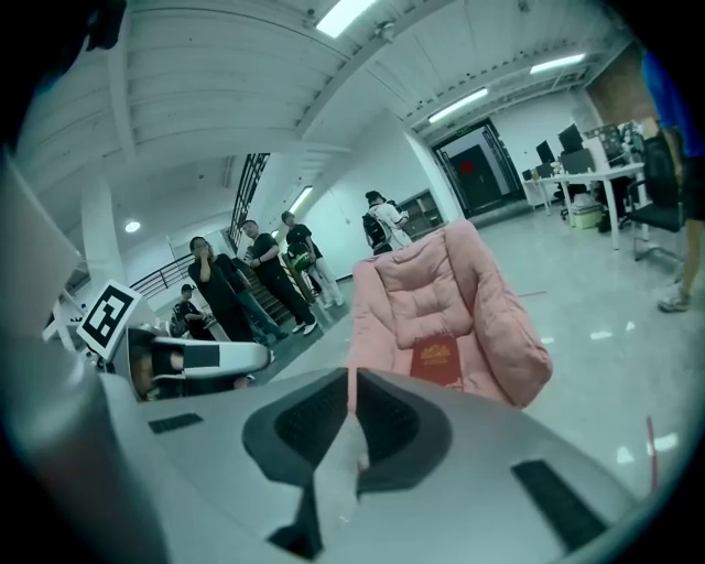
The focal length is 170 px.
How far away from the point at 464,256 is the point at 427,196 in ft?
7.297

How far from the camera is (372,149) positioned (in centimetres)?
244.0

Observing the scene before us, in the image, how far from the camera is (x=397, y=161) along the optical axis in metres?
2.333

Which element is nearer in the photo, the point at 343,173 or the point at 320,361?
the point at 320,361

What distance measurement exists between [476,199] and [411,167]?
2.699m

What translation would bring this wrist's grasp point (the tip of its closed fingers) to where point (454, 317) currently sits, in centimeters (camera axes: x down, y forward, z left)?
(8.1, 52.0, -42.7)

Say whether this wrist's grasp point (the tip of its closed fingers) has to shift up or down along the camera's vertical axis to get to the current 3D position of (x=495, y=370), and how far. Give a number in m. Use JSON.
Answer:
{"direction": "down", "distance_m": 0.183}

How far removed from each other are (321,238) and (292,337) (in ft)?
8.816

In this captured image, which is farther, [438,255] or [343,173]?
[343,173]

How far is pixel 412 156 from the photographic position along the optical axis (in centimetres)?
217.7

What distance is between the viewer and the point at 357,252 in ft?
11.931

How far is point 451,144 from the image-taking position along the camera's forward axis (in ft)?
10.573

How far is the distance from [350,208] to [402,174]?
1251mm

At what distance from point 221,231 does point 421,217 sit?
19.150 feet

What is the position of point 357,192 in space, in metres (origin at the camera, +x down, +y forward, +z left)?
(-1.830, 3.003, -0.075)

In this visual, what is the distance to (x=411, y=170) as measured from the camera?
7.486 feet

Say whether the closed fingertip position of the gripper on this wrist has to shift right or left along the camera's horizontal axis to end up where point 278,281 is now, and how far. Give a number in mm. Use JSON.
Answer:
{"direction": "left", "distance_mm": 905}

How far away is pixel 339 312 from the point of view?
2367 mm

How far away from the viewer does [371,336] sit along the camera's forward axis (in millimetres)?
660

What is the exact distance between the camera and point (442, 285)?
0.692 m

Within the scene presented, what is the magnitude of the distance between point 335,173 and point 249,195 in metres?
2.130

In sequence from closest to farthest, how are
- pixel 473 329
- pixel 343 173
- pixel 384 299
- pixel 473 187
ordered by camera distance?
pixel 473 329 → pixel 384 299 → pixel 343 173 → pixel 473 187

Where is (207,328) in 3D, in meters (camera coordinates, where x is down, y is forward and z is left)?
(0.711, 2.179, 2.404)

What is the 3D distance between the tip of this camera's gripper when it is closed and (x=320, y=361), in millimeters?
1515

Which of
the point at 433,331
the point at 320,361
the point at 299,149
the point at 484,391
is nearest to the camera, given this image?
the point at 484,391

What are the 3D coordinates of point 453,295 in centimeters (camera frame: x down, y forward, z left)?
(4.3, 65.2, -42.8)
